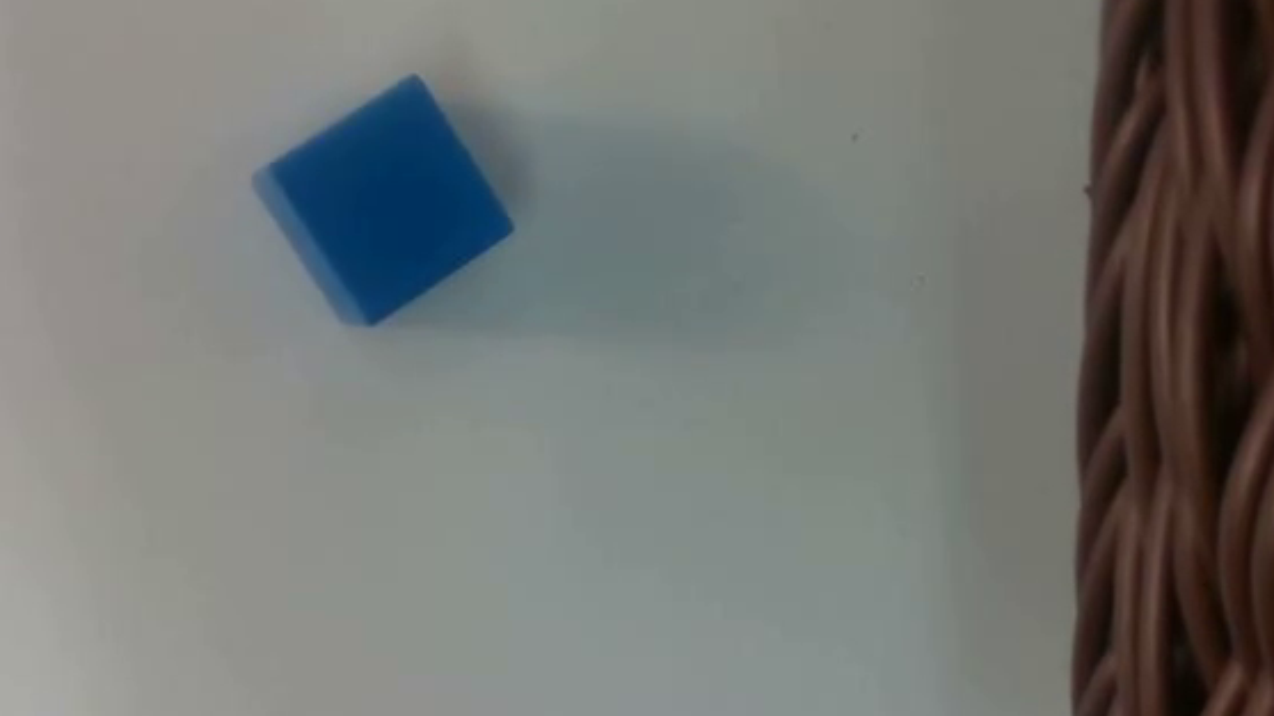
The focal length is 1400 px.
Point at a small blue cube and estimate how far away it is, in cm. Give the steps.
Pixel: (383, 202)
Edges: (301, 258), (467, 148)
Apparent size = √((467 - 301)² + (258 - 148)²) = 199 px
Real size ≈ 3.5 cm
Distance = focal length × real size / apparent size = 1400 × 3.5 / 199 = 24.6 cm
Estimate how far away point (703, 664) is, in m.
0.295
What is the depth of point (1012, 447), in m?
0.318
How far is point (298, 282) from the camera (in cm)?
25.7
